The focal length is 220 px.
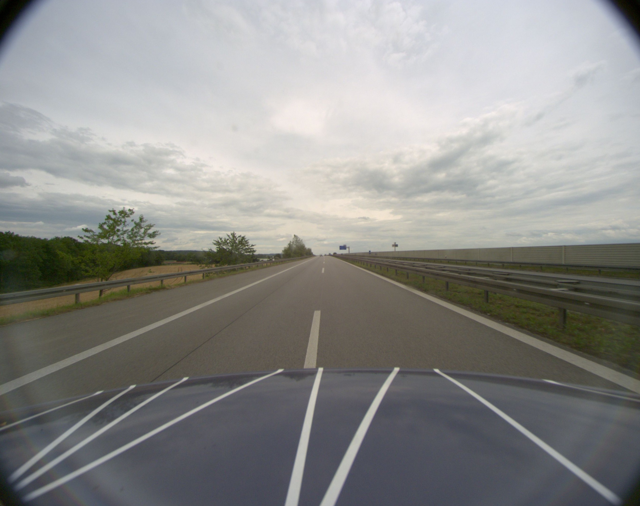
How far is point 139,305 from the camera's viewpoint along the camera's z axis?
8.21m

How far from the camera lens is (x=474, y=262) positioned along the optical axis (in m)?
30.1

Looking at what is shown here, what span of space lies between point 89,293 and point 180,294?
10.1 feet

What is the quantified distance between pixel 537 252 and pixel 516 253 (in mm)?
2274

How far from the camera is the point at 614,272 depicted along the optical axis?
15.4 m

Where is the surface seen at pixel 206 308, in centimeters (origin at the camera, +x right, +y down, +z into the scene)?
(-379, 174, 740)

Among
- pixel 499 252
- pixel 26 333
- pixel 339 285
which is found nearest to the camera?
pixel 26 333

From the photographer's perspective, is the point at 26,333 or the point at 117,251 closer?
the point at 26,333

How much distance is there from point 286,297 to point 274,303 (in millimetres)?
1074

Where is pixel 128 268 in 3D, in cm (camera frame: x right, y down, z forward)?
(-1241, 87, 1447)

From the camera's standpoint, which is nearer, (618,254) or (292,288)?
(292,288)

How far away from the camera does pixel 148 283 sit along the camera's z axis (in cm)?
1066

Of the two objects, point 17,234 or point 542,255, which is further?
point 17,234

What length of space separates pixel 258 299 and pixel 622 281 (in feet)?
67.1

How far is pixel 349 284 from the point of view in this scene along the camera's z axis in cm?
1127

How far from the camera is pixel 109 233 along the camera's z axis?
1305cm

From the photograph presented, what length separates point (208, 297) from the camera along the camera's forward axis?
30.8 ft

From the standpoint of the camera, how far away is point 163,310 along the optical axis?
7.36 meters

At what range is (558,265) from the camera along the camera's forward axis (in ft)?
58.8

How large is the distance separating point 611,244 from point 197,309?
2625 centimetres

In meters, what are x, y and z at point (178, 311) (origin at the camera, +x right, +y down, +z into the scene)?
(-4.54, 1.77, 7.16)

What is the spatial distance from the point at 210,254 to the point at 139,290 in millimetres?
19503

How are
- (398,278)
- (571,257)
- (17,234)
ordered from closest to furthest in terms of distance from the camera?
(398,278) → (571,257) → (17,234)
